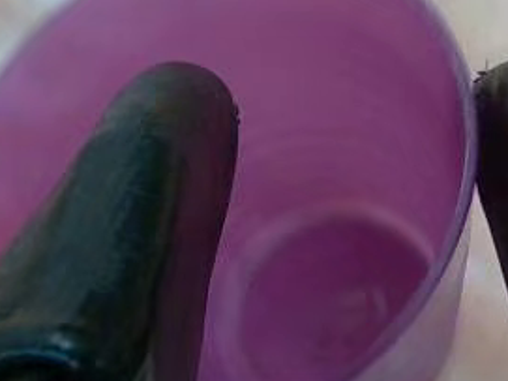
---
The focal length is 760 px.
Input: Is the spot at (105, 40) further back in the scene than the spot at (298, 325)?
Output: No
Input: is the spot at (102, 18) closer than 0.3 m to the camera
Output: Yes
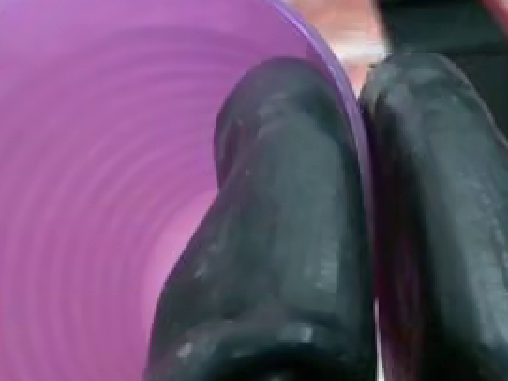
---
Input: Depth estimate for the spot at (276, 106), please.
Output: 0.077 m
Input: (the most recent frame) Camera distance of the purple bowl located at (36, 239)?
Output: 0.128 m
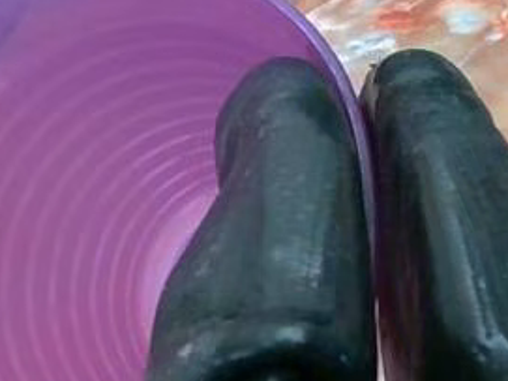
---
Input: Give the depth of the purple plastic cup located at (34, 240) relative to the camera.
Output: 0.130 m
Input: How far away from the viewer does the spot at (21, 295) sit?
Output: 0.127 m
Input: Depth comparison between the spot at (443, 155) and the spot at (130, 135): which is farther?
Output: The spot at (130, 135)
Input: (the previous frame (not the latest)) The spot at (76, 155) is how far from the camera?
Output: 0.130 m
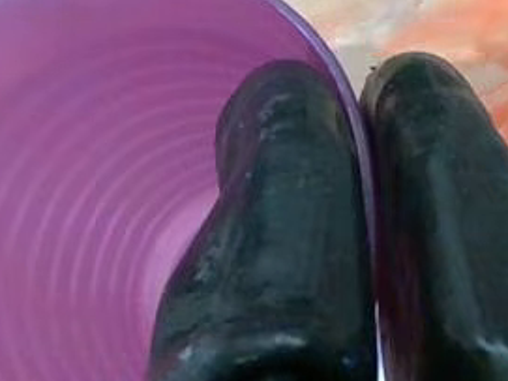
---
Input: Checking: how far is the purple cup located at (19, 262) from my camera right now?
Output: 0.131 m
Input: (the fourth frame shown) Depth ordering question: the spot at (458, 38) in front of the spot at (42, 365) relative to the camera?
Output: No
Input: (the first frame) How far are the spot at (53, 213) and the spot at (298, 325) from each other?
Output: 0.114 m
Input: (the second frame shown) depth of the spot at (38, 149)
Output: 0.126 m
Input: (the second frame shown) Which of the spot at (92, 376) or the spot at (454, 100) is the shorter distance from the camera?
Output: The spot at (454, 100)
